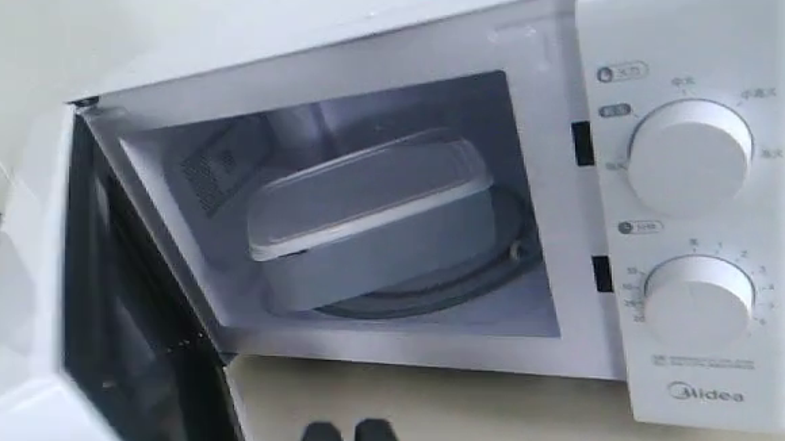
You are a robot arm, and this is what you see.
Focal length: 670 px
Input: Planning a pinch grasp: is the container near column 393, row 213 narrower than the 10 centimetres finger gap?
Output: No
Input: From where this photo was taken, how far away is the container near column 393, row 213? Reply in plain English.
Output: The z-distance from the camera to the container near column 393, row 213 is 45.6 centimetres.
